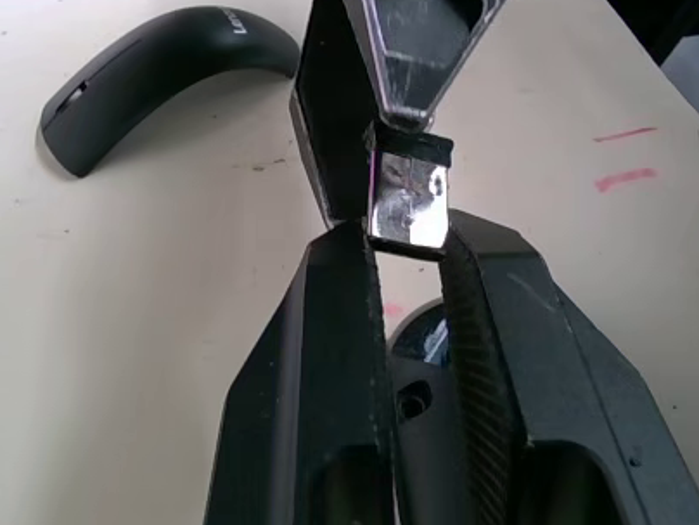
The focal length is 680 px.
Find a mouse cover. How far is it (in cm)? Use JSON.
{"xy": [160, 82], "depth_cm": 27.0}
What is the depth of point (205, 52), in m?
0.275
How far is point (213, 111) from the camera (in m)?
0.286
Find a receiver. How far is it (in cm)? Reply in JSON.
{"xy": [407, 207], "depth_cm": 9.3}
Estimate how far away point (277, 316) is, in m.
0.080
